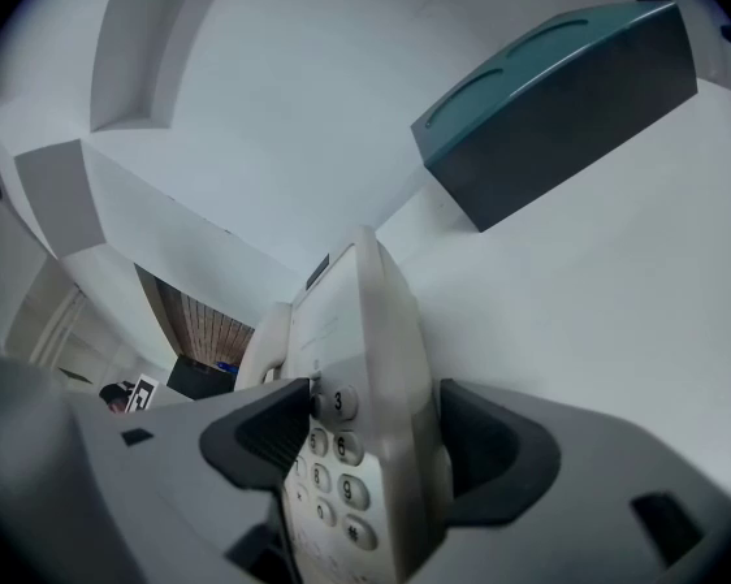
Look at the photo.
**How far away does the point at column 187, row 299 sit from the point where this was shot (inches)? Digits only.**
34.8

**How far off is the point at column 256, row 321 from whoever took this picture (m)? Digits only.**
0.580

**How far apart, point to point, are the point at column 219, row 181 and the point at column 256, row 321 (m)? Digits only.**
0.426

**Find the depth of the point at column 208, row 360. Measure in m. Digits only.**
1.907

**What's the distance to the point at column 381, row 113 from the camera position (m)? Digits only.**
0.221

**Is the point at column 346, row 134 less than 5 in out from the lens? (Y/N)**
N

